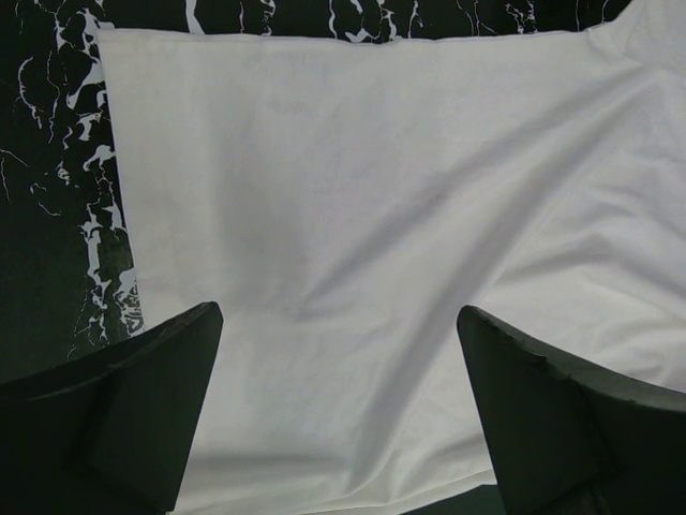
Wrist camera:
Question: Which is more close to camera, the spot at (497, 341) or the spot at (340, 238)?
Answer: The closer one is the spot at (497, 341).

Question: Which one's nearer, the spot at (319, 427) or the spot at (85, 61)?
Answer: The spot at (85, 61).

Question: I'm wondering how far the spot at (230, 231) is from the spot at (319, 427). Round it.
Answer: Best guess: 6 in.

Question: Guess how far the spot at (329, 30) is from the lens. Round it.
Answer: 11 in.

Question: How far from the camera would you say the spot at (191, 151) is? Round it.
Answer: The spot at (191, 151) sits about 11 in away.

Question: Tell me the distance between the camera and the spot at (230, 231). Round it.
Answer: 11 in, roughly.

